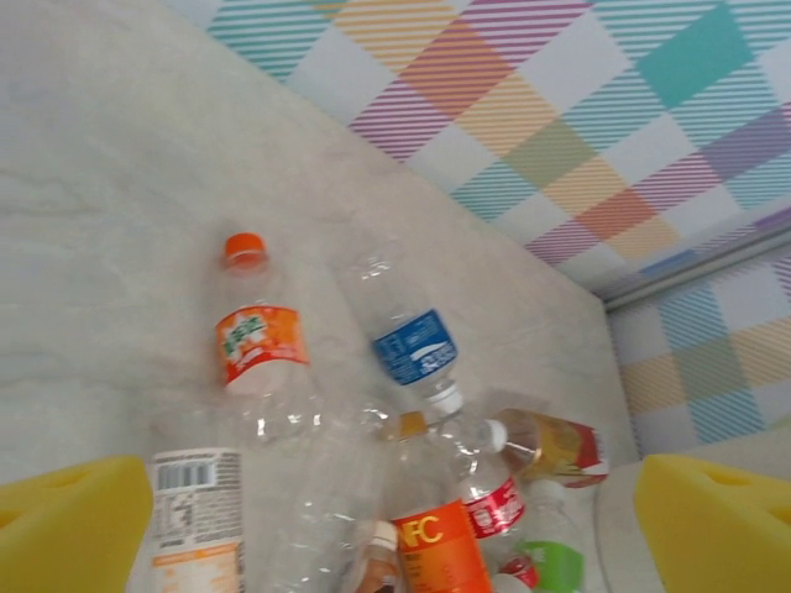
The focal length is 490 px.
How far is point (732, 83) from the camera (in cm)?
52.1
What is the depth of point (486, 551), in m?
0.395
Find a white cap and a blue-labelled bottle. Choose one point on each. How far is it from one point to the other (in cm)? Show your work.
White cap: pixel (386, 534), depth ~ 34.2 cm
Blue-labelled bottle: pixel (413, 345), depth ~ 40.6 cm
Gap in the image plane ~ 13.0 cm
Depth gap = 40.6 - 34.2 = 6.4 cm
Straight-line distance = sqrt(gap in the image plane**2 + depth gap**2) = sqrt(13.0**2 + 6.4**2) = 14.5 cm
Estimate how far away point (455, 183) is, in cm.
64.9
